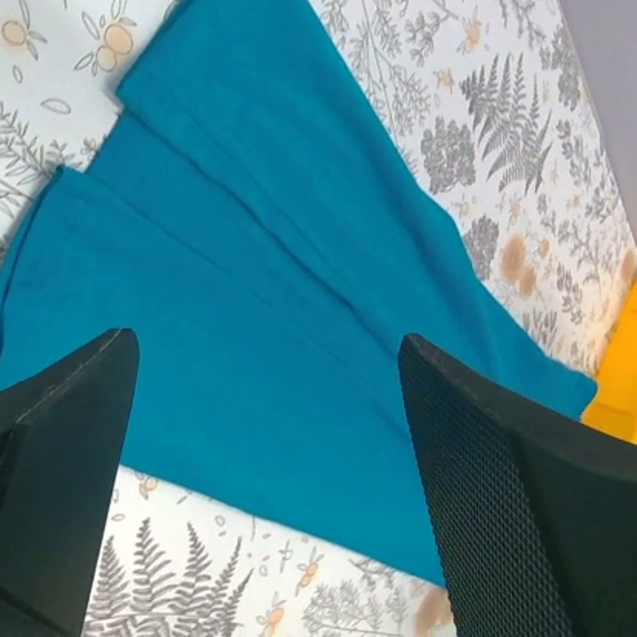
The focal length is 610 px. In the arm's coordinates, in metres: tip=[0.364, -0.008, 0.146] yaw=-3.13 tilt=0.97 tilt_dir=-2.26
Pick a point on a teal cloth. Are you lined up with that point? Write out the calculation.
Teal cloth: pixel (247, 224)
Going straight down, the gripper lands at: (48, 273)
Gap right in the image ≈ 0.103 m
Gap up in the image ≈ 0.012 m
Image right, in the arm's axes = (cos(yaw), sin(yaw)) = (cos(-3.13), sin(-3.13)) = (-1.000, -0.012)
Image up, in the arm's axes = (-sin(yaw), cos(yaw)) = (0.012, -1.000)
Move = gap right × image right + gap up × image up = 0.103 × (-1.000, -0.012) + 0.012 × (0.012, -1.000) = (-0.103, -0.013) m
Target = tip + move = (0.364, -0.008) + (-0.103, -0.013) = (0.261, -0.021) m
Length of the move = √((-0.103)² + (-0.013)²) = 0.104 m
Lined up (within 0.02 m)? 0.104 ≥ 0.02, so no
